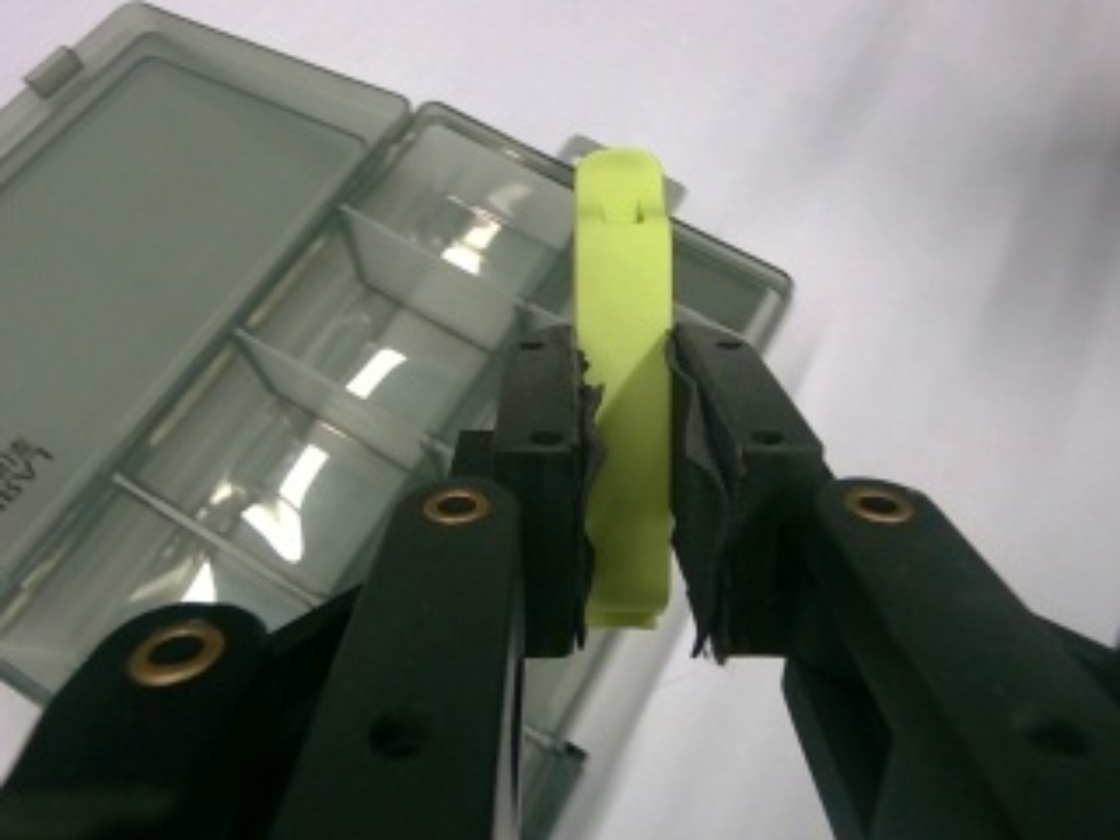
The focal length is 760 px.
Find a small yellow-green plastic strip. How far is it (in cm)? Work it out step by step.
Location: (624, 239)
Edge pixels: (623, 152), (623, 624)
Size in the image = 624 − 152 = 472 px
Physical size ≈ 6.3 cm
Distance from the camera = focal length × physical size ÷ size in the image = 760 × 6.3 ÷ 472 = 10.1 cm
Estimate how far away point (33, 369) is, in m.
0.238
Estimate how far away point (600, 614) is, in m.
0.098
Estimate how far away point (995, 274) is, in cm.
28.4
